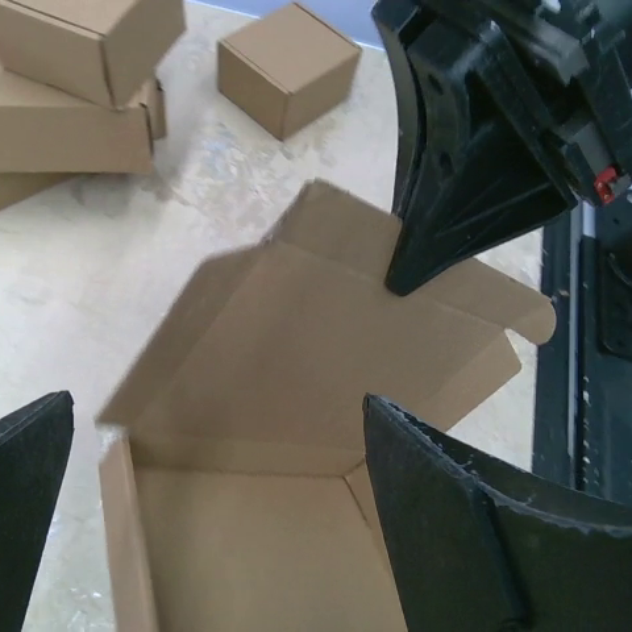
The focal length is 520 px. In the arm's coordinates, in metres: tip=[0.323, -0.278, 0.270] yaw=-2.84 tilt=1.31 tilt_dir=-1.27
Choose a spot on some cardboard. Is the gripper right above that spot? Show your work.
Cardboard: pixel (96, 49)
Going straight down, the gripper lands at: (219, 492)
Error right in the picture ≈ -0.084 m
Error up in the picture ≈ 0.262 m
Picture right, in the arm's axes = (cos(yaw), sin(yaw)) = (cos(-2.84), sin(-2.84)) = (-0.955, -0.297)
Picture up, in the arm's axes = (-sin(yaw), cos(yaw)) = (0.297, -0.955)
Move = error right · picture right + error up · picture up = -0.084 · (-0.955, -0.297) + 0.262 · (0.297, -0.955) = (0.158, -0.225) m
New position = tip + move = (0.323, -0.278) + (0.158, -0.225) = (0.481, -0.503) m
Distance to move = √(0.158² + (-0.225)²) = 0.275 m
Lined up (within 0.02 m)? 0.275 ≥ 0.02, so no
